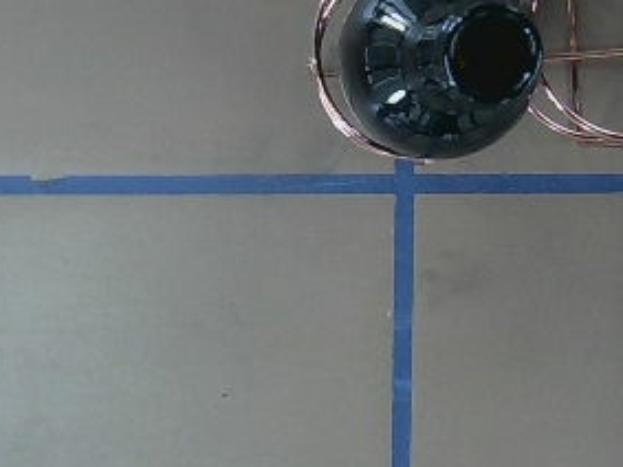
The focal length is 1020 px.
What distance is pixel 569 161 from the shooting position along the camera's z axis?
51.4 centimetres

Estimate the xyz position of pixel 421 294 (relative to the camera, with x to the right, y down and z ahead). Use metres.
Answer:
(0.057, 0.031, 0.522)

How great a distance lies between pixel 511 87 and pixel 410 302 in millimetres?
271

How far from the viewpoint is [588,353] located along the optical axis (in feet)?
1.71

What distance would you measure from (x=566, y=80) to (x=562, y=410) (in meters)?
0.17

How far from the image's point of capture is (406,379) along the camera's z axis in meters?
0.53

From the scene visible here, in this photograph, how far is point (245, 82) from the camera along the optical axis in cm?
51.5

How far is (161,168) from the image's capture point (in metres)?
0.52

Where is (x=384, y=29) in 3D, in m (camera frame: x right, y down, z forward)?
(0.024, -0.068, 0.343)

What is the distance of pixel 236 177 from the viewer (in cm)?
51.9

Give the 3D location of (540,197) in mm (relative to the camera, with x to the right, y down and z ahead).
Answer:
(117, -18, 516)

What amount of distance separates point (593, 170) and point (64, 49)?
0.27 m

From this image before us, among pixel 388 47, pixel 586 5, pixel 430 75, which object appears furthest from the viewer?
pixel 586 5

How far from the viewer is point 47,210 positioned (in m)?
0.52

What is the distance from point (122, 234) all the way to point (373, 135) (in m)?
0.20

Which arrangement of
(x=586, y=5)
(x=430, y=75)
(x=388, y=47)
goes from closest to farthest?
(x=430, y=75) < (x=388, y=47) < (x=586, y=5)

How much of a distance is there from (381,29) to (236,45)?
0.18m

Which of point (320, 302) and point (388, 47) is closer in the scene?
point (388, 47)

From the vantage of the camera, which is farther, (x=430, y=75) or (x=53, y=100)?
(x=53, y=100)

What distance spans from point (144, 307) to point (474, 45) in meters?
0.31

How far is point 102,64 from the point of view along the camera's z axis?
1.691 ft

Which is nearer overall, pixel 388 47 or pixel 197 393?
pixel 388 47

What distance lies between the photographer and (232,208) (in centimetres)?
52.0
